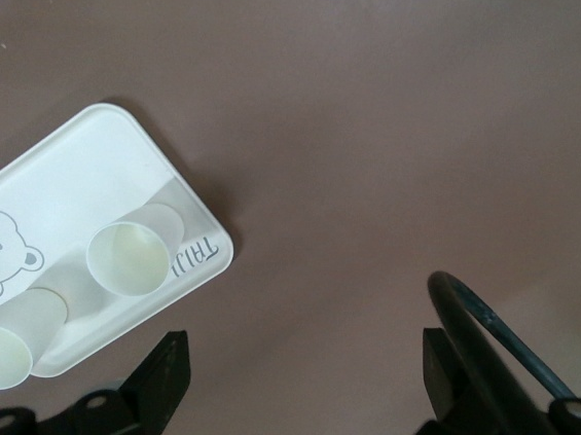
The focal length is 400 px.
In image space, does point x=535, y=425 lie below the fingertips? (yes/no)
yes
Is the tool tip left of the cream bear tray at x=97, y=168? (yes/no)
no
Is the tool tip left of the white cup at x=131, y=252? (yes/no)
no
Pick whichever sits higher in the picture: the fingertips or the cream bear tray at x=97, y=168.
the cream bear tray at x=97, y=168
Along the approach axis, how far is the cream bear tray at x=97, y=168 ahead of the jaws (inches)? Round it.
10 in
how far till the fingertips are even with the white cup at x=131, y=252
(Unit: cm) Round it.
24 cm
